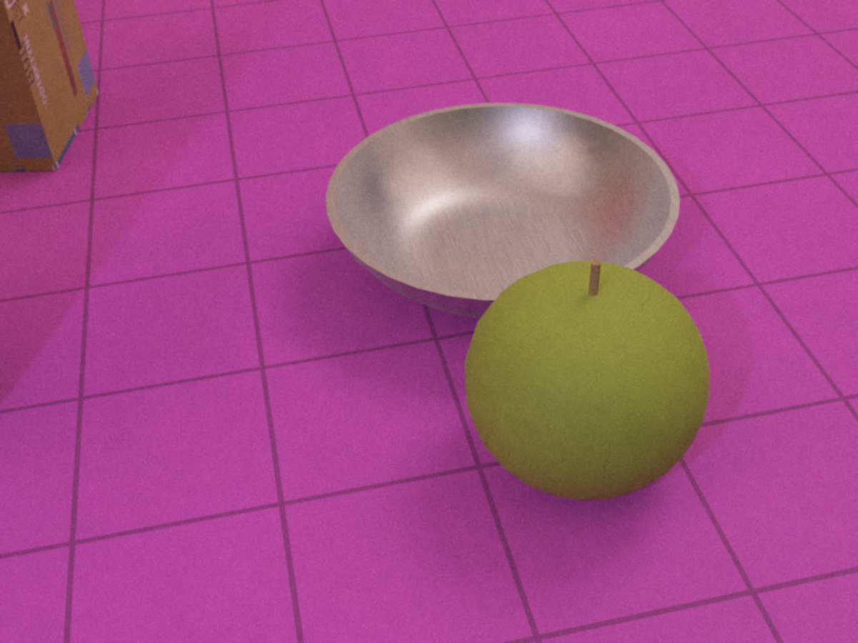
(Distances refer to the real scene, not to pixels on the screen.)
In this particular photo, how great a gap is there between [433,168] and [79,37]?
186mm

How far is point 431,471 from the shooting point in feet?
1.007

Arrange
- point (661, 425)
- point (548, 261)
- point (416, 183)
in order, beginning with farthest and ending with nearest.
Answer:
point (416, 183), point (548, 261), point (661, 425)

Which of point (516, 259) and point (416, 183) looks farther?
point (416, 183)

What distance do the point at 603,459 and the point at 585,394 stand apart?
19mm

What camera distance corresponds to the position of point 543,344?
0.262 meters

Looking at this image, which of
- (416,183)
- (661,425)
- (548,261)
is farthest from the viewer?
(416,183)

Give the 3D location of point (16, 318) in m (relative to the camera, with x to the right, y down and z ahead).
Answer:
(-0.148, -0.001, 0.367)

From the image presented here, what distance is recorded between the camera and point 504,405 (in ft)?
0.875

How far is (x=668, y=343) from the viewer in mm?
263

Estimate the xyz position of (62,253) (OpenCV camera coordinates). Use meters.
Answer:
(-0.142, -0.026, 0.396)

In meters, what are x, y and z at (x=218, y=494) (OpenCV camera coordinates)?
(-0.062, 0.051, 0.303)

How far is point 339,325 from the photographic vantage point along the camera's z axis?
359mm

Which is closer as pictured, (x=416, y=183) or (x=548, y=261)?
(x=548, y=261)

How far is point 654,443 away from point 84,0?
18.01 inches

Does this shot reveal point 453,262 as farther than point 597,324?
Yes

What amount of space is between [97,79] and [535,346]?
1.093 feet

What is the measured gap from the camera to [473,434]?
12.51 inches

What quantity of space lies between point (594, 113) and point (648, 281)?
0.670 feet

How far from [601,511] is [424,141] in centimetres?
17.8

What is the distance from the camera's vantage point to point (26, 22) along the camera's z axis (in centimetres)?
41.2

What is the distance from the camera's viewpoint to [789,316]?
35.5 centimetres

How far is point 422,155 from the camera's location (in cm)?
40.7
